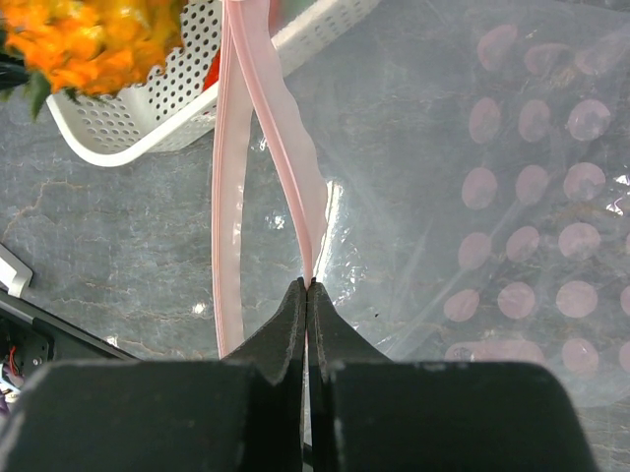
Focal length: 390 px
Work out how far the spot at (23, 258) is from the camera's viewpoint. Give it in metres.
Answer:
It's roughly 0.533 m from the lens.
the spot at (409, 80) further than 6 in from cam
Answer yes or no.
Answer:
yes
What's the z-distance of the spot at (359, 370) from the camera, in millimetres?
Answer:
Close to 34 mm.
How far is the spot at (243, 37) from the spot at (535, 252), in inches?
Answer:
Straight line: 10.9 in.
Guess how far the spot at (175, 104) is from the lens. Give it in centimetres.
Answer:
Depth: 40.3 cm.
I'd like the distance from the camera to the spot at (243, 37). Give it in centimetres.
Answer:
9.1 cm.
